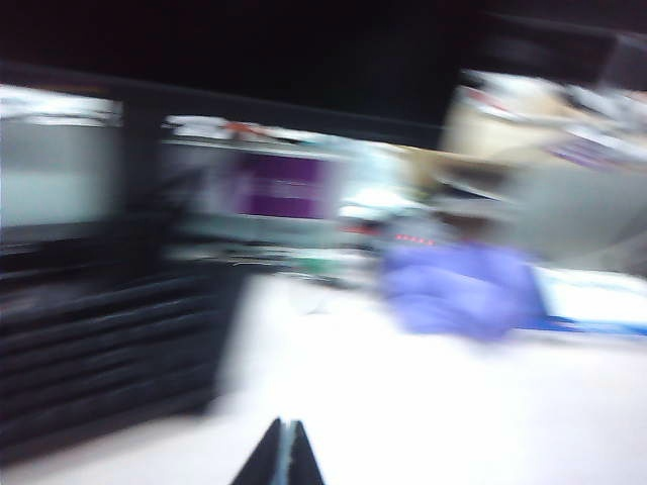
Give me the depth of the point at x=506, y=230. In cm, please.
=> 61 cm
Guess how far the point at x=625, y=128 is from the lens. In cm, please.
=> 64 cm
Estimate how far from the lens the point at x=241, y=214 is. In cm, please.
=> 54 cm
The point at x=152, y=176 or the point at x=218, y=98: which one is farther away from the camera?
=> The point at x=152, y=176
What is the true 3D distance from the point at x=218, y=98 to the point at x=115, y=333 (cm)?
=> 24 cm
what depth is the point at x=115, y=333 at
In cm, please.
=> 41 cm
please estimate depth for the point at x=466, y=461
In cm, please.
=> 41 cm
